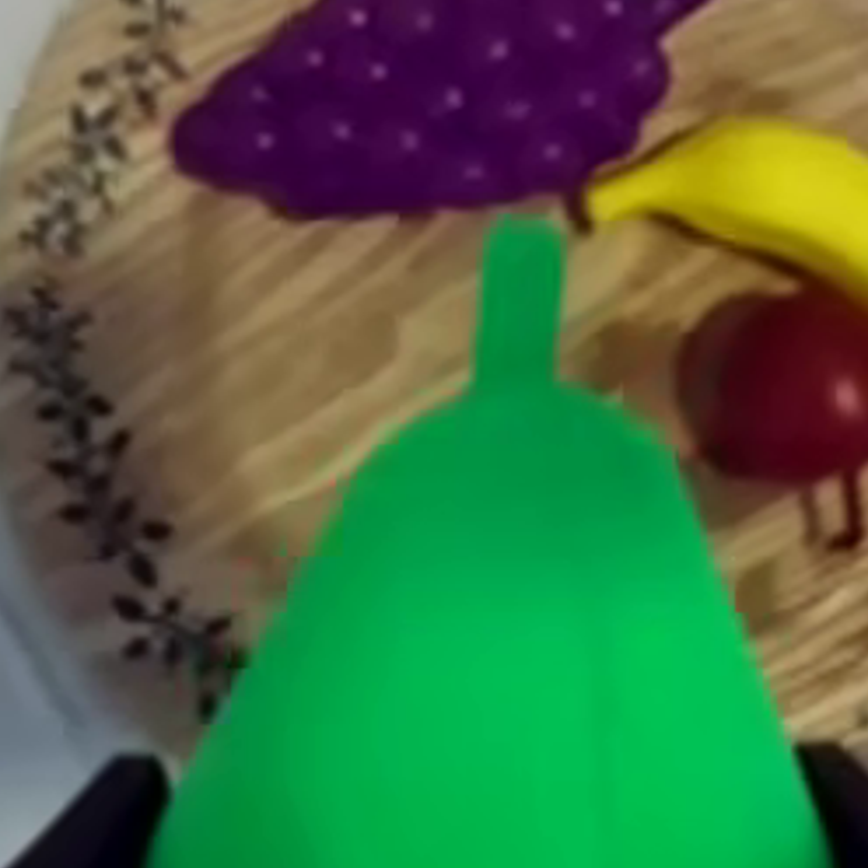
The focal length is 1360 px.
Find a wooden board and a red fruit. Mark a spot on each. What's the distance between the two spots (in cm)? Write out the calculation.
Wooden board: pixel (222, 337), depth ~ 35.3 cm
Red fruit: pixel (792, 379), depth ~ 33.8 cm
Gap across the image ~ 14.8 cm
Depth gap = 35.3 - 33.8 = 1.5 cm
Straight-line distance = sqrt(gap across the image**2 + depth gap**2) = sqrt(14.8**2 + 1.5**2) = 14.9 cm
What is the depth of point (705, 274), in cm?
37.0
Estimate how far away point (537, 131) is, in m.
0.310
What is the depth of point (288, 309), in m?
0.356
